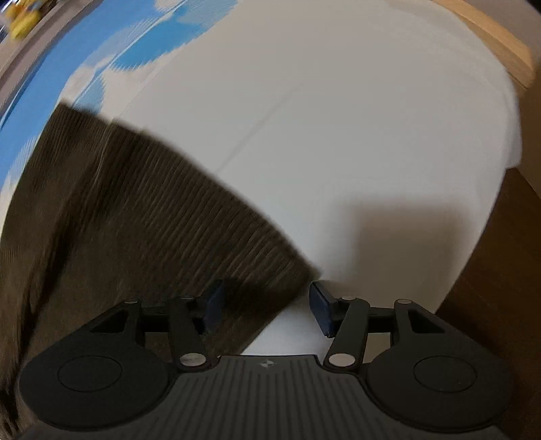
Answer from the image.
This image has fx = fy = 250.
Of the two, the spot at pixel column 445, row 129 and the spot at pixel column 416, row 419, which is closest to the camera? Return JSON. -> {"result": "spot at pixel column 416, row 419"}
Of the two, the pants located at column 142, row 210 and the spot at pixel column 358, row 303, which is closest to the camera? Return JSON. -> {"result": "spot at pixel column 358, row 303"}
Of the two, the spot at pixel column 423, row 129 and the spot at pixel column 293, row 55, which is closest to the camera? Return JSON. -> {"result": "spot at pixel column 423, row 129"}
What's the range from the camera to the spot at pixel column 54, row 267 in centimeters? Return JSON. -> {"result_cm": 21.3}
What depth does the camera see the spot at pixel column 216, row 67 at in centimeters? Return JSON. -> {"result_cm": 23.4}
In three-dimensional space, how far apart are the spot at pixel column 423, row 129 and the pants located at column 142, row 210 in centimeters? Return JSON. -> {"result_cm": 24.9}
